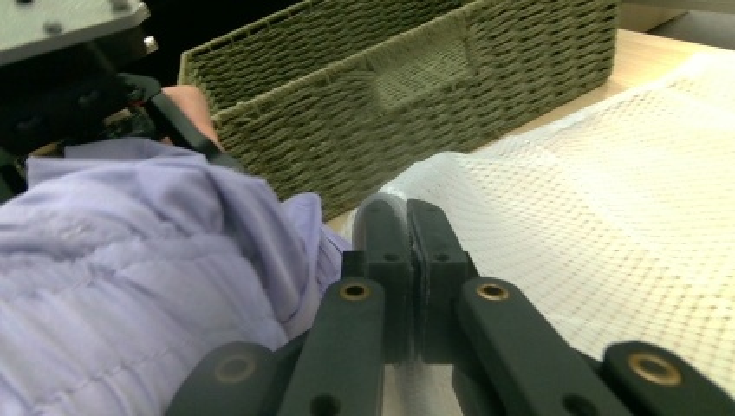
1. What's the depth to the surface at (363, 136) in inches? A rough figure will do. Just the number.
12
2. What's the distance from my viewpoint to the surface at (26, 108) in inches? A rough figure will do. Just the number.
5
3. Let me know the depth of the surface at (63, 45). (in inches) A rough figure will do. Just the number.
4
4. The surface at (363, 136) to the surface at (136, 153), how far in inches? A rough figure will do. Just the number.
7
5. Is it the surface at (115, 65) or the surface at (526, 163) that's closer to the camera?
surface at (115, 65)
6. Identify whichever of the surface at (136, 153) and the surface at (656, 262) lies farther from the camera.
surface at (656, 262)
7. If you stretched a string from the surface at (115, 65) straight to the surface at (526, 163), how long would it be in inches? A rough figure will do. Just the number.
11
